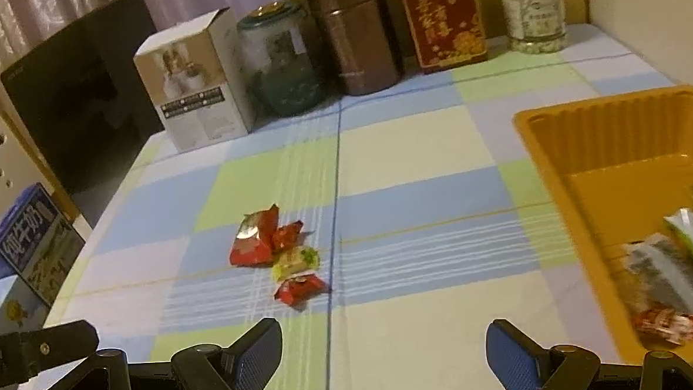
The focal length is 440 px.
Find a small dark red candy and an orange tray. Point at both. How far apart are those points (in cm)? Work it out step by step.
Small dark red candy: at (295, 291), depth ≈ 36.3 cm
Orange tray: at (618, 163), depth ≈ 38.4 cm
Gap across the image ≈ 32.4 cm
Depth gap = 38.4 − 36.3 = 2.1 cm
Straight-line distance = √(gap across the image² + depth gap²) = √(32.4² + 2.1²) = 32.5 cm
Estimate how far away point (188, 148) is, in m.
0.650
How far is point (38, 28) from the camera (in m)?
1.240
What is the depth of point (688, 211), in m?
0.292
